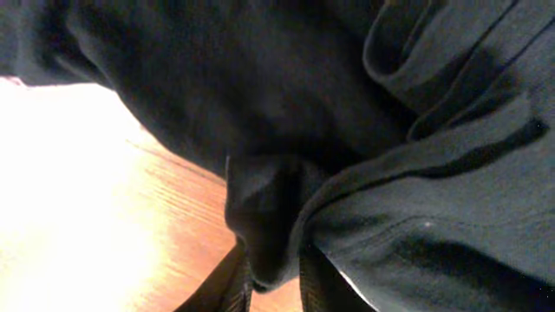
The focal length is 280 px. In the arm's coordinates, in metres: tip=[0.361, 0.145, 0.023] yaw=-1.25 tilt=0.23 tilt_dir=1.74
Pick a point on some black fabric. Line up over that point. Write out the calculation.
Black fabric: at (347, 104)
Spot straight below the gripper: (278, 245)
Gap right in the image ≈ 0.019 m
Gap up in the image ≈ 0.048 m
Image right, in the arm's axes = (cos(yaw), sin(yaw)) = (cos(-1.25), sin(-1.25)) = (0.315, -0.949)
Image up, in the arm's axes = (-sin(yaw), cos(yaw)) = (0.949, 0.315)
Move = gap right × image right + gap up × image up = 0.019 × (0.315, -0.949) + 0.048 × (0.949, 0.315) = (0.052, -0.003) m
Target = tip + move = (0.361, 0.145) + (0.052, -0.003) = (0.413, 0.142) m
Distance to move = √(0.052² + (-0.003)²) = 0.052 m
Lined up to begin with (within 0.02 m)? 0.052 ≥ 0.02, so no
